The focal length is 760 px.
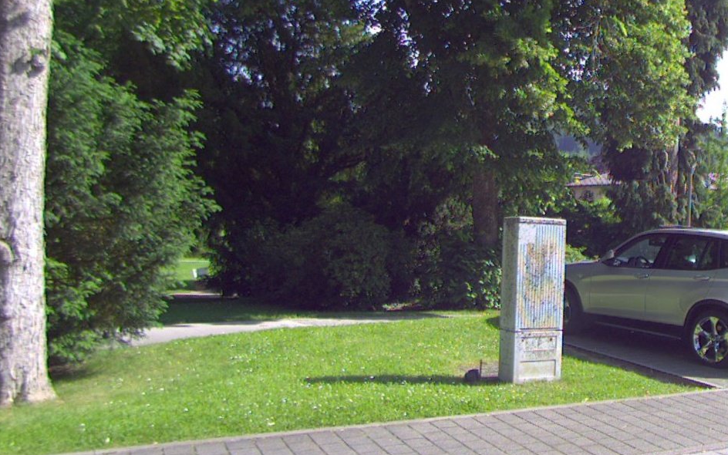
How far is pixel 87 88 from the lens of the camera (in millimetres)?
7941

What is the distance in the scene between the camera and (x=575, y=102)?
17436mm

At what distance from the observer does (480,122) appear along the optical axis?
19.5 meters

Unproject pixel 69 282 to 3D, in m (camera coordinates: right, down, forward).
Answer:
(-3.40, 0.64, 9.84)

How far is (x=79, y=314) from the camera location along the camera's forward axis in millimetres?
9001

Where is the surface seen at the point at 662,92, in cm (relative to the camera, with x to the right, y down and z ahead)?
(708, -311, 1725)

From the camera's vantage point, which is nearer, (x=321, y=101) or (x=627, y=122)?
(x=627, y=122)

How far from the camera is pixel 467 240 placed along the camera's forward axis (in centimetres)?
1909

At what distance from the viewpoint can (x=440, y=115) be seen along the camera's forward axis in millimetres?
16646

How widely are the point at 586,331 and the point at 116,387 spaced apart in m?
6.42

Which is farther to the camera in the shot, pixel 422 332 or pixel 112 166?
pixel 422 332

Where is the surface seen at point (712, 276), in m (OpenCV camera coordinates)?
(4.28, 0.58, 8.75)

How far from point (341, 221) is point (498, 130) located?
481cm

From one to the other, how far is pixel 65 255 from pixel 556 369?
22.1ft

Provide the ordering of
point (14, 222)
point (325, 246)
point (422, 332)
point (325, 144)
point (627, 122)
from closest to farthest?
1. point (14, 222)
2. point (422, 332)
3. point (627, 122)
4. point (325, 246)
5. point (325, 144)

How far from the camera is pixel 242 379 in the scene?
7.70m

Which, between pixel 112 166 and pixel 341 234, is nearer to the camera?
pixel 112 166

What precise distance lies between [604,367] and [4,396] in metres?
5.74

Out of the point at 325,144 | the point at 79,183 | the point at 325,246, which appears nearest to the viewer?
the point at 79,183

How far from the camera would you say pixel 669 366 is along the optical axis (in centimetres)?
833

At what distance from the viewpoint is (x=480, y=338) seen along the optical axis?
32.6ft

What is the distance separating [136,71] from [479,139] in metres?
10.9

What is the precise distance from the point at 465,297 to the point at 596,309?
821cm
